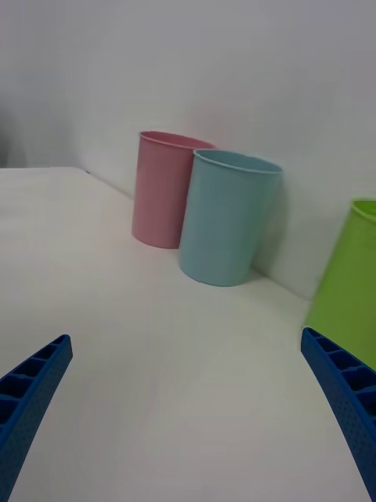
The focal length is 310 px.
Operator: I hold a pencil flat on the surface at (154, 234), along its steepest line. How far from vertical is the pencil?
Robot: about 2 deg
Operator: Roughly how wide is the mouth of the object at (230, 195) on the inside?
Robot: about 15 centimeters
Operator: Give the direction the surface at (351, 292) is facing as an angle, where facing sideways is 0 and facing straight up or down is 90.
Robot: about 2 deg
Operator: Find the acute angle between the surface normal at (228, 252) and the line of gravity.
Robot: about 90 deg
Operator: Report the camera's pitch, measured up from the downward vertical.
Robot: about 64 deg
